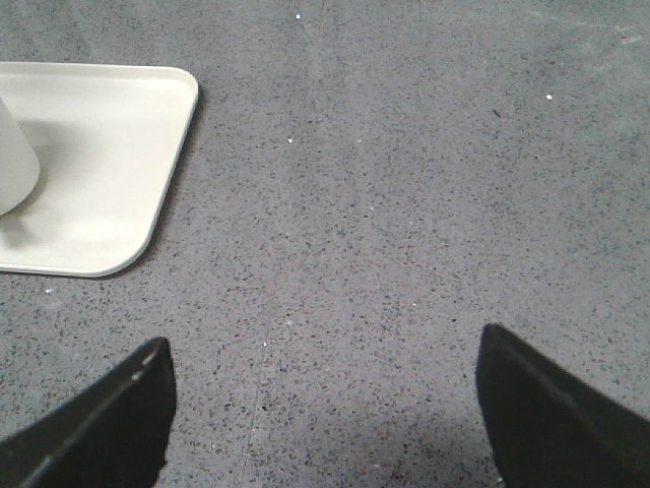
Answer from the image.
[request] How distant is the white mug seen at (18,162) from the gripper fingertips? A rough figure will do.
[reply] approx. 0.34 m
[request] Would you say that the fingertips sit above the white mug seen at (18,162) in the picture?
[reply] no
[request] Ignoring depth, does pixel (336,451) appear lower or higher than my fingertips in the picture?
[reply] lower
